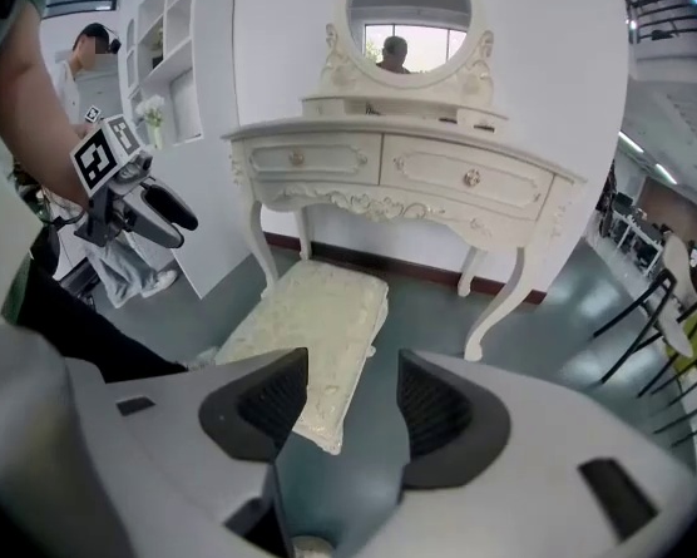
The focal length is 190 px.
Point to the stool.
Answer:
[309, 320]

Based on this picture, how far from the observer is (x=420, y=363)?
79mm

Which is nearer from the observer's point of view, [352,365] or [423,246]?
[352,365]

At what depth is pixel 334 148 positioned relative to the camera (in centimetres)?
37.5

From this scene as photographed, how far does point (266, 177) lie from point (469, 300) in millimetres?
1153

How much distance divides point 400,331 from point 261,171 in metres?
0.883

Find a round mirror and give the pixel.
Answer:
[410,8]

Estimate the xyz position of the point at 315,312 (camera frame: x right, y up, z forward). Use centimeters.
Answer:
(-8.0, -8.2, 45.1)

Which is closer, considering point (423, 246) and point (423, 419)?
point (423, 419)

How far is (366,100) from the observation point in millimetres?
367

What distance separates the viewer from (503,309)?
521 mm

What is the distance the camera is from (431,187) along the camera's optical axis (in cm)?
37.1

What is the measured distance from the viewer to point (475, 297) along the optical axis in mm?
1000

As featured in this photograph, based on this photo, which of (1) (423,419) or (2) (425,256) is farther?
(2) (425,256)

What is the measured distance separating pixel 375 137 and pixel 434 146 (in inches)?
4.86

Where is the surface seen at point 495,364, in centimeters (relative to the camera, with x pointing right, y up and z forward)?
(69.6, -42.0, 73.9)

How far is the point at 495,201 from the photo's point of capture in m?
0.336

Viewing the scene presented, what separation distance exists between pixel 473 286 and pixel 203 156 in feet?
5.455

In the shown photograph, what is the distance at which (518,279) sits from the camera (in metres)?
0.440
